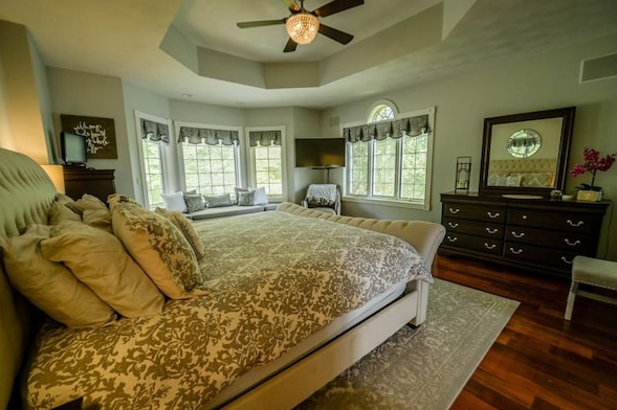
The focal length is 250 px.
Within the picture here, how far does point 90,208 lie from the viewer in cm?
174

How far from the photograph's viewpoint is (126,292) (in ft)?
3.04

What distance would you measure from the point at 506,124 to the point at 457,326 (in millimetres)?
2601

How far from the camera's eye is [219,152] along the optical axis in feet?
17.0

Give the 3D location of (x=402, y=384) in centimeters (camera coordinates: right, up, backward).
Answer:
(56, -107, -145)

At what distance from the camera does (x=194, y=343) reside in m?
0.91

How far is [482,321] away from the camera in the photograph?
2.01 metres

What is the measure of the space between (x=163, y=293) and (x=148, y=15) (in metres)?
2.40

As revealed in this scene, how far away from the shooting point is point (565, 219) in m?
2.46

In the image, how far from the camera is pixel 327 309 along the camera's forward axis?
4.18 ft

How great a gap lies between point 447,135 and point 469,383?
10.6ft

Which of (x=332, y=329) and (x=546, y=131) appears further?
(x=546, y=131)

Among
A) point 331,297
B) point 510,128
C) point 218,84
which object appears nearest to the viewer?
point 331,297

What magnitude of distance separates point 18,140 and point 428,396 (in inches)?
160

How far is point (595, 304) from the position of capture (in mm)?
2170

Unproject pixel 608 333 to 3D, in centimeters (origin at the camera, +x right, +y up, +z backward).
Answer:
(225, -96, -180)

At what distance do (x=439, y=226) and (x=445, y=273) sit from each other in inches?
51.1

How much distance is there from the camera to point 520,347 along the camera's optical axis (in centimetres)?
171

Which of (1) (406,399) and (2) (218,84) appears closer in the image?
(1) (406,399)

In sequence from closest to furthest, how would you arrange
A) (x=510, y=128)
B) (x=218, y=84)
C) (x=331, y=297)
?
1. (x=331, y=297)
2. (x=510, y=128)
3. (x=218, y=84)

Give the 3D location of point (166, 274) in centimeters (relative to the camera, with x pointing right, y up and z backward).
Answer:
(-58, -29, -104)

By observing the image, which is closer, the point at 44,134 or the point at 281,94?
the point at 44,134

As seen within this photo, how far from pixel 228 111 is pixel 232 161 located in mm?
1003
